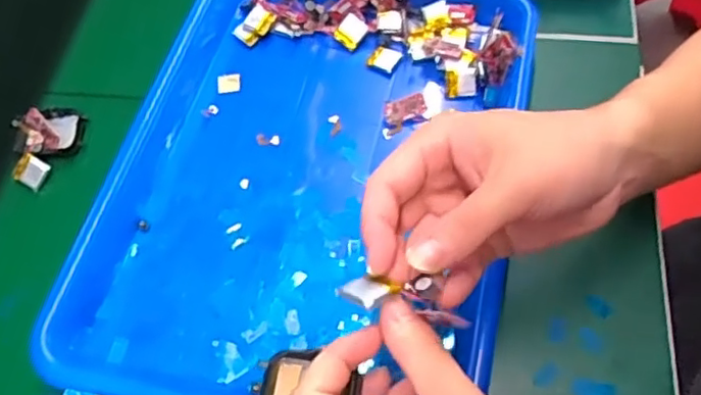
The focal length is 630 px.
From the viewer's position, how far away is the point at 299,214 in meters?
0.408

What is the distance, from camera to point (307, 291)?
38.1 cm

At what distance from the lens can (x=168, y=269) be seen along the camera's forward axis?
0.400m

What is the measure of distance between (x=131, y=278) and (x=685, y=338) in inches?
15.16

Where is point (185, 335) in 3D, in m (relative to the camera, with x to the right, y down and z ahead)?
(-0.096, 0.080, 0.378)

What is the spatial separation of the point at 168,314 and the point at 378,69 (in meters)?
0.219

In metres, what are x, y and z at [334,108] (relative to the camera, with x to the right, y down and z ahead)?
(-0.011, -0.062, 0.444)

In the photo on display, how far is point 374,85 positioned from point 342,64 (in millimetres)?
30

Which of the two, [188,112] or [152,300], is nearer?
[152,300]

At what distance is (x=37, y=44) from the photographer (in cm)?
152.2

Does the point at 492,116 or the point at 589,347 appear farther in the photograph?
the point at 589,347

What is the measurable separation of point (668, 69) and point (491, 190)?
0.150m

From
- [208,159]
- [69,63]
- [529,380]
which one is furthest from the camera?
[69,63]

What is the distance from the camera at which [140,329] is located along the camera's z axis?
1.253ft

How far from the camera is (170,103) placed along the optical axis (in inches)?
18.49

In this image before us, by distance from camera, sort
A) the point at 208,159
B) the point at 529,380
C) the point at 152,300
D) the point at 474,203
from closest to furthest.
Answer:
the point at 474,203
the point at 529,380
the point at 152,300
the point at 208,159

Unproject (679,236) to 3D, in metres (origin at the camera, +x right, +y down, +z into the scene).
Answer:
(0.282, 0.033, 0.527)

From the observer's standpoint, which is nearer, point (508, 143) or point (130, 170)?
point (508, 143)

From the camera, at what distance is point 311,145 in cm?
43.4

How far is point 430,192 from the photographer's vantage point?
30.7cm

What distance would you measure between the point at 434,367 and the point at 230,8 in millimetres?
352

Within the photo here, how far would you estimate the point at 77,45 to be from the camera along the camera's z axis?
0.618 meters

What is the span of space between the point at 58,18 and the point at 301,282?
1374 mm
